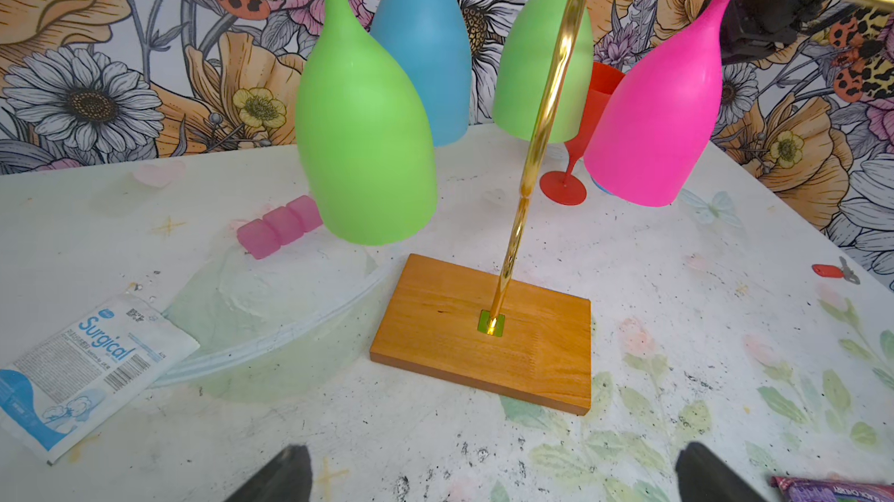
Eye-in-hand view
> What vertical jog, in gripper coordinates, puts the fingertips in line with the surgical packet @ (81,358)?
It's 5.3 in down in the gripper's frame.
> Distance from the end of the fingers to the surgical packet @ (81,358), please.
16.6 in from the fingertips.
